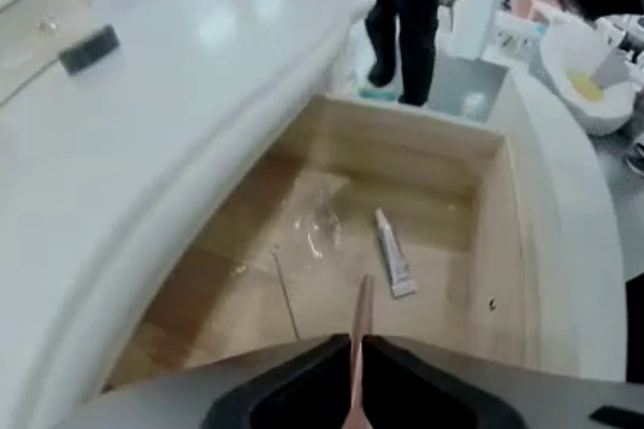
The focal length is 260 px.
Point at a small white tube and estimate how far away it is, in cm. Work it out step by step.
Position in the image: (395, 255)
Edges: (377, 211), (406, 297)
Apparent size = √((406 - 377)² + (297 - 211)²) = 91 px
Physical size ≈ 7.7 cm
Depth = focal length × physical size / apparent size = 260 × 7.7 / 91 = 22.0 cm
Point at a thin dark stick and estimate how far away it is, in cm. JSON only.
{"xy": [284, 292], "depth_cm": 19.5}
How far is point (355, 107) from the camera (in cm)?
20.9
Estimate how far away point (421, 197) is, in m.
0.243
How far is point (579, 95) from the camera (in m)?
1.173
